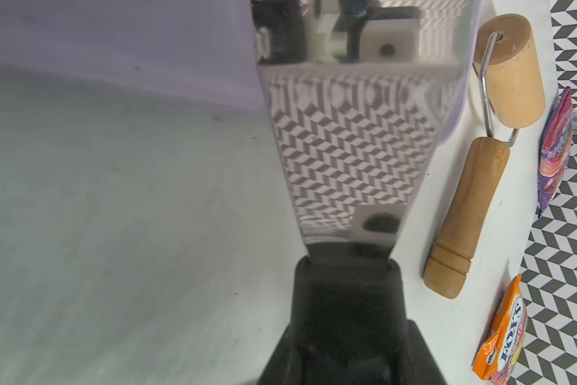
<question>Check the length of the wooden roller seen at (452, 252). In inches, please. Reply in plain English.</question>
<answer>About 4.8 in, I think.</answer>
<question>Checking: how far is the wooden roller seen at (452, 252) from my camera right now? In inches, please. Reply in plain English.</question>
<answer>The wooden roller seen at (452, 252) sits about 8.9 in away.</answer>
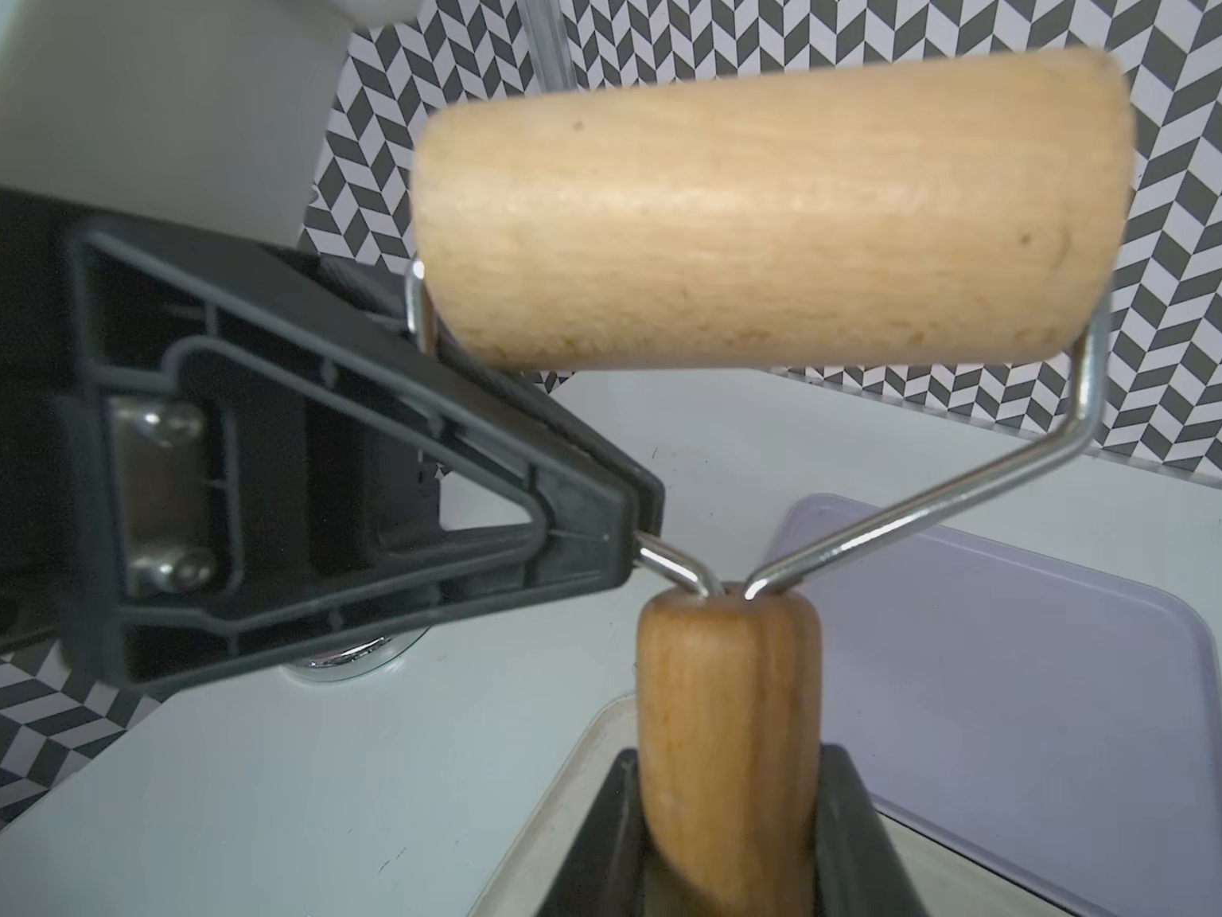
<question>Checking: how far is the wooden roller seen at (889, 212) from my camera right now? In inches, please. Reply in plain English.</question>
<answer>The wooden roller seen at (889, 212) sits about 2.5 in away.</answer>
